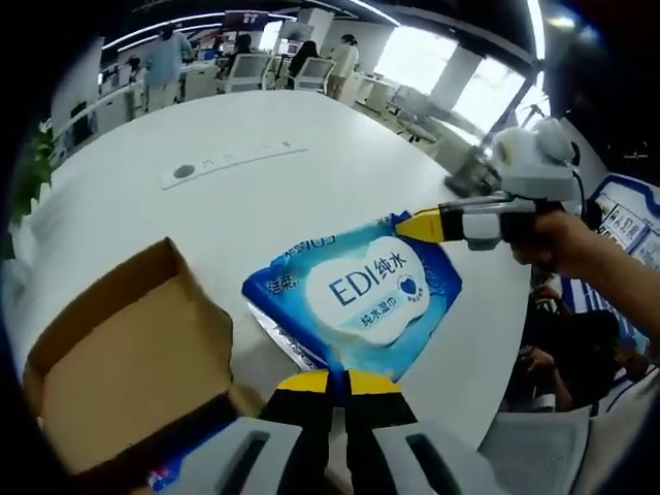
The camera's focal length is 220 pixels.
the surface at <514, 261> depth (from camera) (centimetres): 43.9
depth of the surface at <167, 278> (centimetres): 16.5
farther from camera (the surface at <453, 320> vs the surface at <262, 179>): surface at <262, 179>
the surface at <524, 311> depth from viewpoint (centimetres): 34.3
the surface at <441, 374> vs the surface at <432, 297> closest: surface at <432, 297>
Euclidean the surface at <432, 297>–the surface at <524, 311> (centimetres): 37.4
